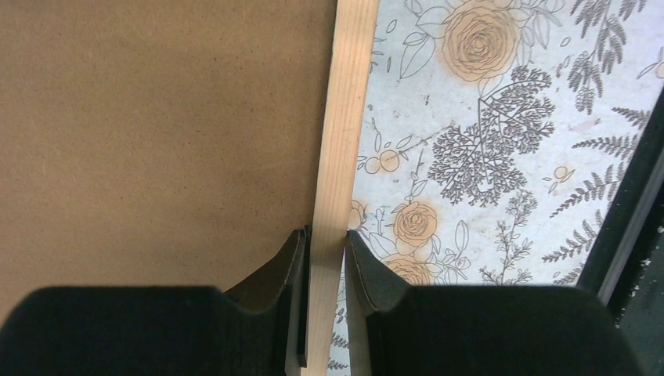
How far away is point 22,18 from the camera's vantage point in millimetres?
138

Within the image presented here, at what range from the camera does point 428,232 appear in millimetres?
207

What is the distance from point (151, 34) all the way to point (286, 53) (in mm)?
58

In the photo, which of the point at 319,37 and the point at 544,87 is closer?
the point at 319,37

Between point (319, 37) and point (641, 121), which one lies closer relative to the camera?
point (319, 37)

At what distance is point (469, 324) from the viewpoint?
0.104ft

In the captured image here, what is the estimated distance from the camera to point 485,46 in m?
0.18

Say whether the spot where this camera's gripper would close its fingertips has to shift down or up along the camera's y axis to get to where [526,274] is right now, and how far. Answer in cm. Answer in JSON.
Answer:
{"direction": "down", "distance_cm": 3.5}

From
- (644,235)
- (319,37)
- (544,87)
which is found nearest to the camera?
(319,37)

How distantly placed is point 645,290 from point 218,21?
29.6cm

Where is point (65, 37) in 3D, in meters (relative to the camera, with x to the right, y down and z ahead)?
(-0.114, -0.065, 0.142)

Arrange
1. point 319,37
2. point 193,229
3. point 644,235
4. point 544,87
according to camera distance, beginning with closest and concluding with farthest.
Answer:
point 319,37 < point 193,229 < point 544,87 < point 644,235

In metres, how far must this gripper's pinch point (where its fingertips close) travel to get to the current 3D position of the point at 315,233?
0.007

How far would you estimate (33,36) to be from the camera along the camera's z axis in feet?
0.47

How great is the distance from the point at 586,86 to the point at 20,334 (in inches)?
9.42

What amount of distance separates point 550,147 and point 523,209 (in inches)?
1.54

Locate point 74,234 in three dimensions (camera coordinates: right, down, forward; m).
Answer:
(-0.129, 0.021, 0.166)

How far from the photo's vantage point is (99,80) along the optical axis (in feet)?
0.47

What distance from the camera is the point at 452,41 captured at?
0.583 ft

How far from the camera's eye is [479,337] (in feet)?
0.10

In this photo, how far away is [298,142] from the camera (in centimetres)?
14.3

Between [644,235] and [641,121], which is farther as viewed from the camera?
[644,235]

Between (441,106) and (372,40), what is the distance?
3.12 inches

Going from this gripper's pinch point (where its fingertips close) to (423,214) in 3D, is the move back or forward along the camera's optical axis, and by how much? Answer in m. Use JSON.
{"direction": "forward", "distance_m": 0.054}

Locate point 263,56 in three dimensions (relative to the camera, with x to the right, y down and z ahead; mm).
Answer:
(-28, -54, 135)

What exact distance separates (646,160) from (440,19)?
0.15 metres

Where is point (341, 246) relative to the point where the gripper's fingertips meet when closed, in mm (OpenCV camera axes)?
(5, 5, -3)
